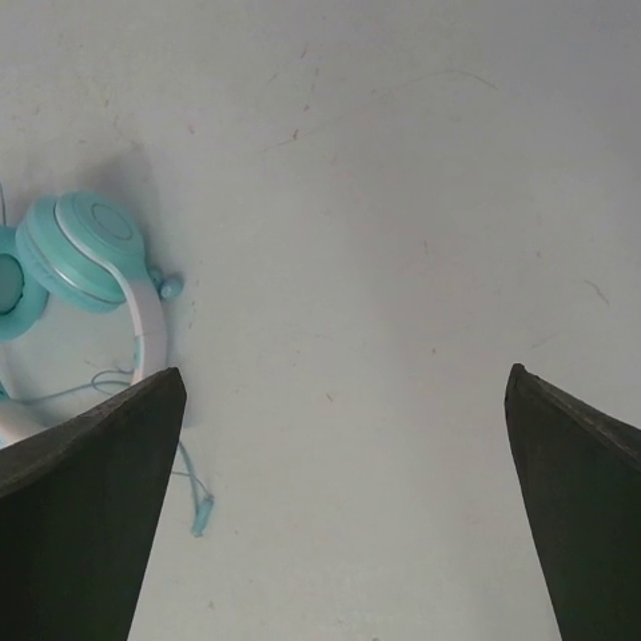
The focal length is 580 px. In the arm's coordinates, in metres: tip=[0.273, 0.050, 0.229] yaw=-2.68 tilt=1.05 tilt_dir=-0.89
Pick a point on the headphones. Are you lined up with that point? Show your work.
Headphones: at (70, 254)
Going straight down, the gripper lands at: (466, 386)
Gap right in the picture ≈ -0.244 m
Gap up in the picture ≈ 0.084 m
Picture right, in the arm's axes = (cos(yaw), sin(yaw)) = (cos(-2.68), sin(-2.68)) = (-0.895, -0.445)
Picture up, in the arm's axes = (-sin(yaw), cos(yaw)) = (0.445, -0.895)
Move = gap right × picture right + gap up × picture up = -0.244 × (-0.895, -0.445) + 0.084 × (0.445, -0.895) = (0.256, 0.033) m
New position = tip + move = (0.273, 0.050) + (0.256, 0.033) = (0.529, 0.083) m
Distance to move = √(0.256² + 0.033²) = 0.258 m
Lined up (within 0.02 m)? 0.258 ≥ 0.02, so no
